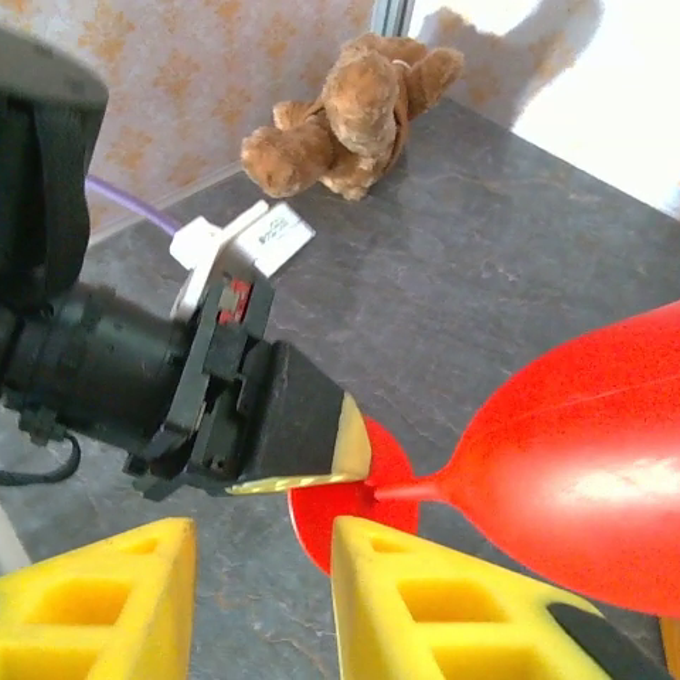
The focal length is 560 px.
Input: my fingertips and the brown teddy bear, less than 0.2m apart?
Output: no
